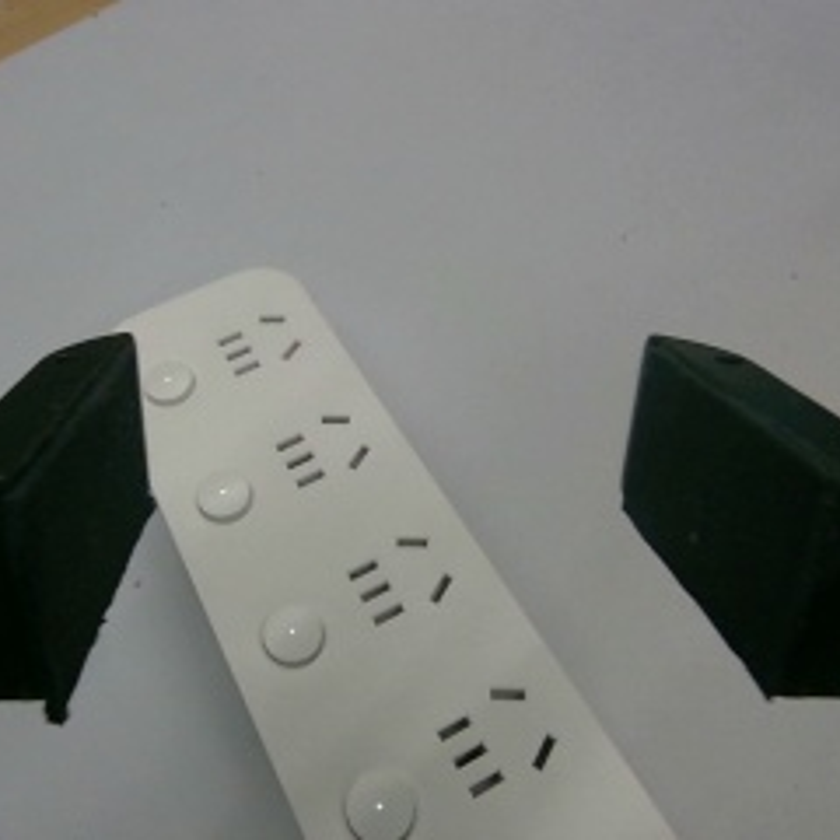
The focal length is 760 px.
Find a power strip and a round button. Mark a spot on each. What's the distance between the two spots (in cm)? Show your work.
Power strip: pixel (432, 729), depth ≈ 16.7 cm
Round button: pixel (379, 796), depth ≈ 16.0 cm
Difference in the image plane ≈ 1.6 cm
Depth difference = 16.7 - 16.0 = 0.7 cm
Distance = √(difference in the image plane² + depth difference²) = √(1.6² + 0.7²) = 1.7 cm
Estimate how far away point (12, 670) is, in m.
0.077
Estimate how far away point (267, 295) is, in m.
0.240
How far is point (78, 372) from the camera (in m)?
0.095
